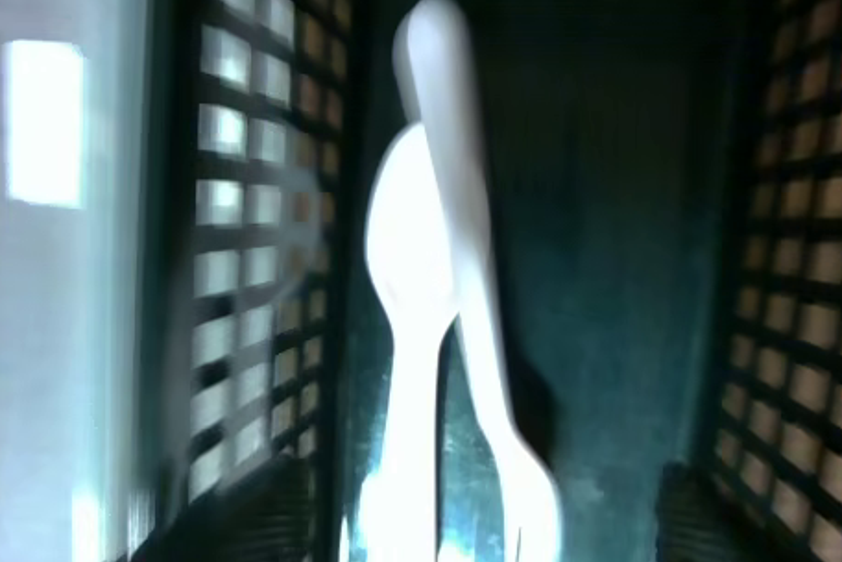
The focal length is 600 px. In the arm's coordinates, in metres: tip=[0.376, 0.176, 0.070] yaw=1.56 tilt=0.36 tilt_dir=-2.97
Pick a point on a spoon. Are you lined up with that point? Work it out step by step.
Spoon: pixel (403, 233)
Spot straight below the gripper: (499, 393)
Offset right in the picture ≈ -0.025 m
Offset up in the picture ≈ 0.044 m
Picture right, in the arm's axes = (cos(yaw), sin(yaw)) = (cos(1.56), sin(1.56)) = (0.011, 1.000)
Picture up, in the arm's axes = (-sin(yaw), cos(yaw)) = (-1.000, 0.011)
Move = offset right · picture right + offset up · picture up = -0.025 · (0.011, 1.000) + 0.044 · (-1.000, 0.011) = (-0.044, -0.025) m
Goal = tip + move = (0.376, 0.176) + (-0.044, -0.025) = (0.332, 0.151) m
Length of the move = √((-0.044)² + (-0.025)²) = 0.051 m
Lined up (within 0.02 m)? 0.051 ≥ 0.02, so no
